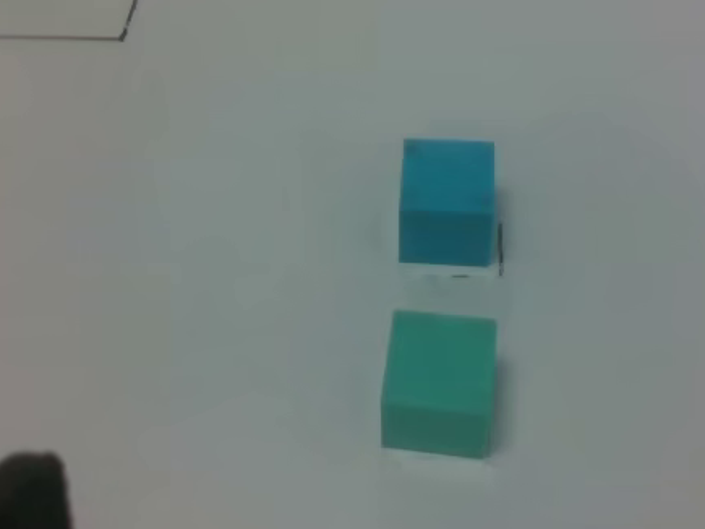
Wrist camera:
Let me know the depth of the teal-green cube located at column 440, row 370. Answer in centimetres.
37.0 cm
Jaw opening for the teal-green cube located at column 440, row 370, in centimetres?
4.1 cm
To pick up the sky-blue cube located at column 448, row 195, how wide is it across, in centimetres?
4.0 cm
